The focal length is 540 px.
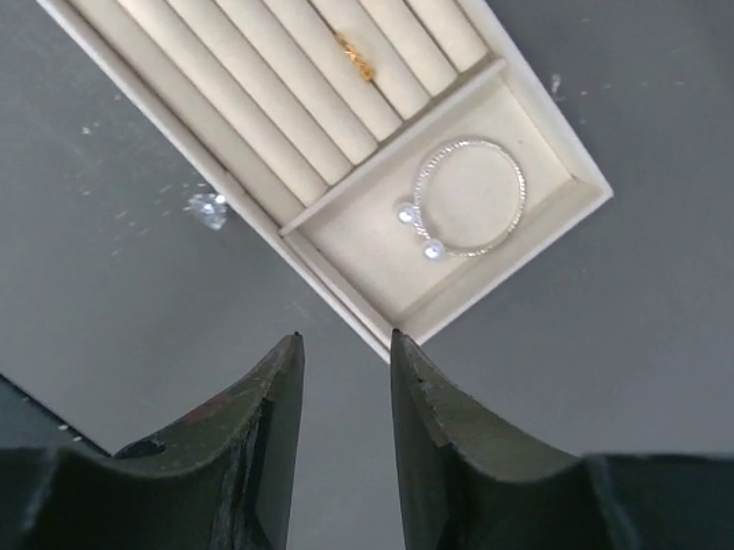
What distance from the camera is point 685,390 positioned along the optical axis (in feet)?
1.044

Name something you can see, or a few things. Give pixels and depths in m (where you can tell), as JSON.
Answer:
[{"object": "tray", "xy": [199, 78], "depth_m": 0.225}, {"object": "silver bracelet hoop", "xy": [469, 195]}]

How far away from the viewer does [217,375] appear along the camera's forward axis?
11.51 inches

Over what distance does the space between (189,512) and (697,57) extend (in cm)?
29.6

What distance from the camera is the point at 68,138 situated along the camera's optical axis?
244mm

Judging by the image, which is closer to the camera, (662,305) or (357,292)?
(357,292)

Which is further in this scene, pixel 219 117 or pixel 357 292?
pixel 357 292

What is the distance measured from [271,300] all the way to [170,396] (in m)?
0.082

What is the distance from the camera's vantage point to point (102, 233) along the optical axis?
0.261 meters

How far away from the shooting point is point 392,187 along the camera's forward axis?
25.8 cm

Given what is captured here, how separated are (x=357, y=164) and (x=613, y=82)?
0.129 meters

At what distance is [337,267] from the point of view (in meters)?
0.270

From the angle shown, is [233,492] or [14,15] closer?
[233,492]

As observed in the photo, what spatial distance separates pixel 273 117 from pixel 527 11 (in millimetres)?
125

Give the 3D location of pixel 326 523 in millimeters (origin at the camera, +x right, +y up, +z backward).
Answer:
(-26, -156, -333)

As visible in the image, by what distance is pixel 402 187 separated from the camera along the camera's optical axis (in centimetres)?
25.9

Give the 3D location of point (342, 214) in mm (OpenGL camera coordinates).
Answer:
(-12, 30, -261)

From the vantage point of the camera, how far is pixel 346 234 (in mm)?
265
